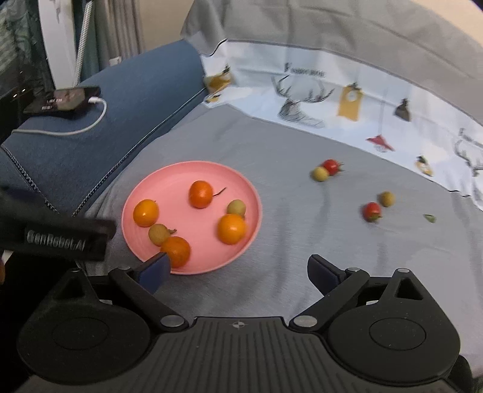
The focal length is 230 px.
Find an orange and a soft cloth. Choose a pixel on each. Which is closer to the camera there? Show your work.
Orange: at (232, 227), depth ≈ 28.7 cm
Soft cloth: at (309, 217), depth ≈ 34.0 cm
Comparison: 28.7 < 34.0
Answer: orange
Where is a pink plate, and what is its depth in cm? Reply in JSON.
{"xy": [166, 186], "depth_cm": 35.3}
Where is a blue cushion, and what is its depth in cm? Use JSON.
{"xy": [150, 92], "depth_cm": 38.6}
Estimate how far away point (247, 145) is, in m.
0.452
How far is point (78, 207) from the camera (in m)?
0.277
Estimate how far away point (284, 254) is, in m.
0.294
